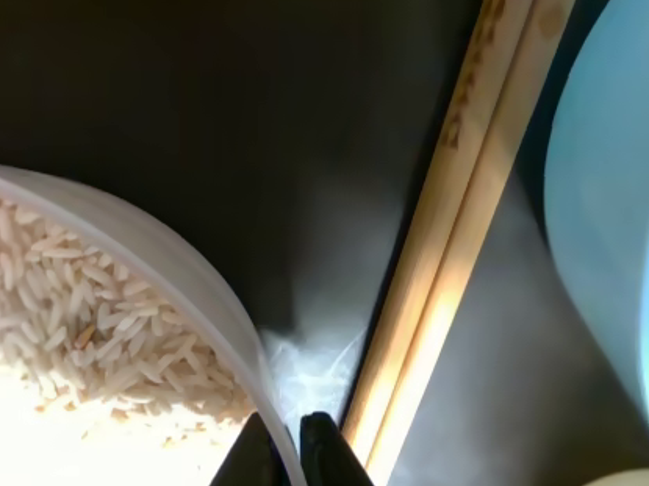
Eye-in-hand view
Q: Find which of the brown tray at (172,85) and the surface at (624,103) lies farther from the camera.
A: The brown tray at (172,85).
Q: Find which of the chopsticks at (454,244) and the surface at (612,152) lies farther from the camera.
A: The chopsticks at (454,244).
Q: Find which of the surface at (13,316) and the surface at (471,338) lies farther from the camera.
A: The surface at (471,338).
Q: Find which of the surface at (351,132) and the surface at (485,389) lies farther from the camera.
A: The surface at (485,389).
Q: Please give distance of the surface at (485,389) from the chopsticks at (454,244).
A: 41 millimetres.
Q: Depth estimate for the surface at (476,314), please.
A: 115 millimetres.
